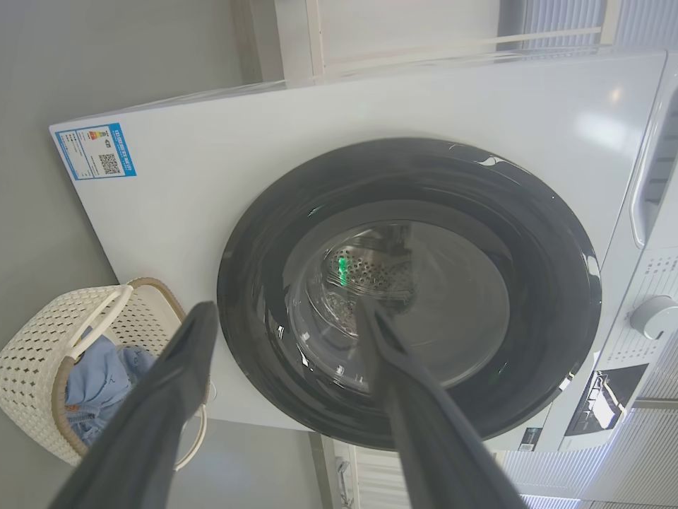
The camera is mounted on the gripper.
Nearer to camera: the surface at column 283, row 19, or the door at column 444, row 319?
the door at column 444, row 319
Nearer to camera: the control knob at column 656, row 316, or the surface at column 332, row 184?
the surface at column 332, row 184
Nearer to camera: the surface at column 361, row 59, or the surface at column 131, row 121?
the surface at column 131, row 121
